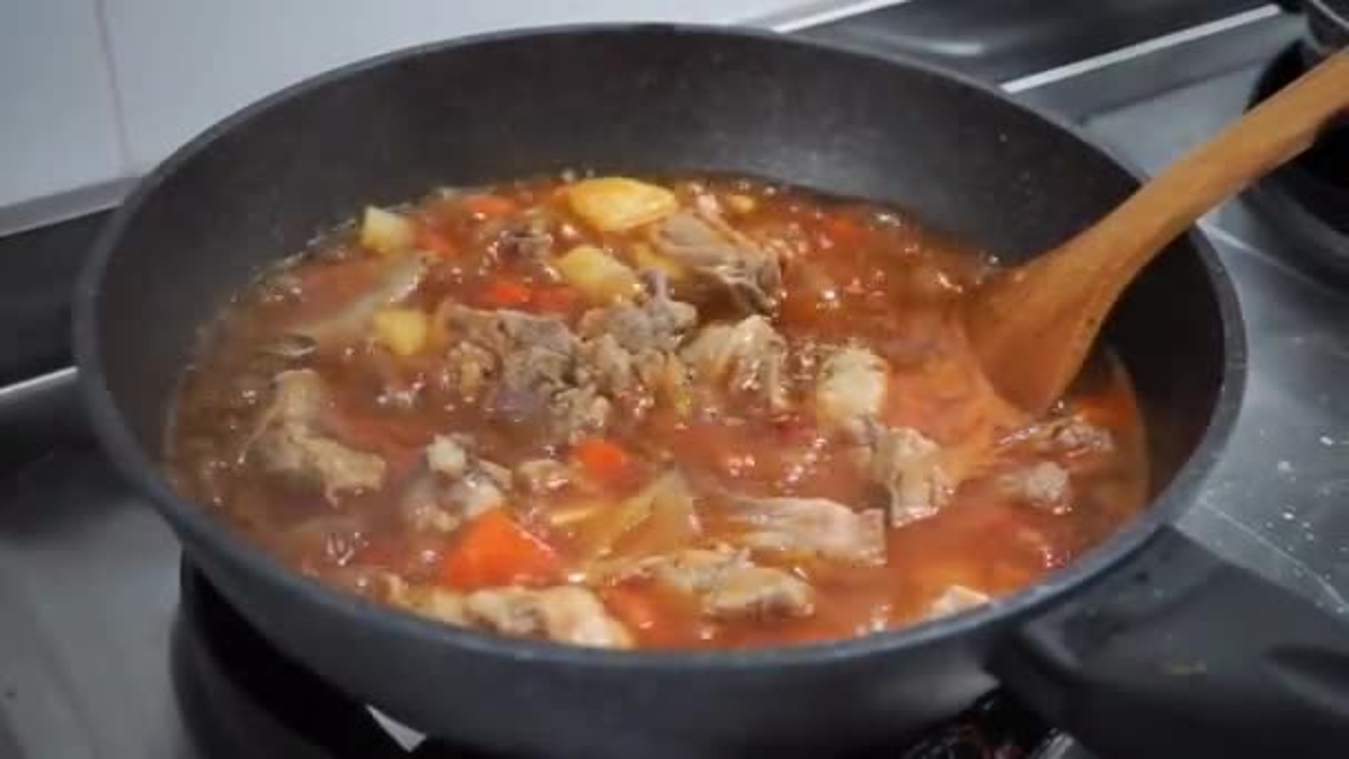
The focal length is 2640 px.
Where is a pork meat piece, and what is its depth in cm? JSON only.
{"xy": [522, 613], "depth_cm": 61.9}
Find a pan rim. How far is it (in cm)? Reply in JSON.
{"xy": [577, 653], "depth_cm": 54.0}
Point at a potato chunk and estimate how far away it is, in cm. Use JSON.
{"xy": [620, 203], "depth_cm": 79.4}
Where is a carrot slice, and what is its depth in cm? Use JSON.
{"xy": [498, 555], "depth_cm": 65.6}
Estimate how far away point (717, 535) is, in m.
0.670
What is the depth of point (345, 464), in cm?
67.6
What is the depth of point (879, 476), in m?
0.687
